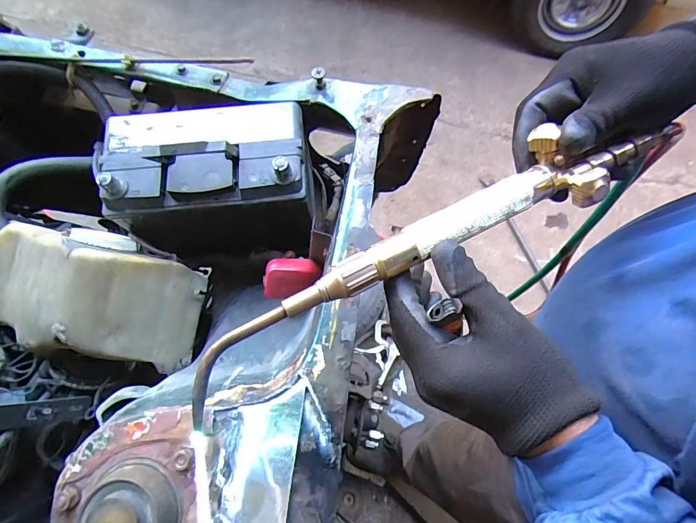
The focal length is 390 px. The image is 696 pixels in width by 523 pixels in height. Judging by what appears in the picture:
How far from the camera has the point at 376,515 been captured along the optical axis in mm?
1182

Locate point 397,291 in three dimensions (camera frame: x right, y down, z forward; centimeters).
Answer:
(3.5, 2.1, 27.1)

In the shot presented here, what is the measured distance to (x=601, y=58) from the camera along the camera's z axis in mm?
295

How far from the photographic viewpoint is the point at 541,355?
239mm

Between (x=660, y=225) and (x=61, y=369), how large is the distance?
674mm

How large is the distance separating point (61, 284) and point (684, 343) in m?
0.549

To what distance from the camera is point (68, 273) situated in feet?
1.365

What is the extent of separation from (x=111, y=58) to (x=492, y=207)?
0.518m

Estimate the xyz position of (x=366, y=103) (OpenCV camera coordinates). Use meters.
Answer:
(0.021, -0.186, 0.458)

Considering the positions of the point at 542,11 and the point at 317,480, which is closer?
the point at 317,480

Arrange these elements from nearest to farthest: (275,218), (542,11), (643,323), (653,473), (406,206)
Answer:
1. (653,473)
2. (643,323)
3. (275,218)
4. (406,206)
5. (542,11)

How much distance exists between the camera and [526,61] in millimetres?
2054

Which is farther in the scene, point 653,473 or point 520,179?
point 520,179

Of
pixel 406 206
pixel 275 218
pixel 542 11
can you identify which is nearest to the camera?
pixel 275 218

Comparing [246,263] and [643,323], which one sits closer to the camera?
[643,323]

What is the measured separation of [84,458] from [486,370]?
0.326 meters

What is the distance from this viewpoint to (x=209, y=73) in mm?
499

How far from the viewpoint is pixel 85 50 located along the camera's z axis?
0.509m

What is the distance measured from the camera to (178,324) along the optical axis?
19.09 inches

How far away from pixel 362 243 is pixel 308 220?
0.148 metres

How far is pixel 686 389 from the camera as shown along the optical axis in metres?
0.240

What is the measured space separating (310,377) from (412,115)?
0.362m

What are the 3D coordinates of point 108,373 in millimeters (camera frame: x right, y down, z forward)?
(-329, 153, 533)
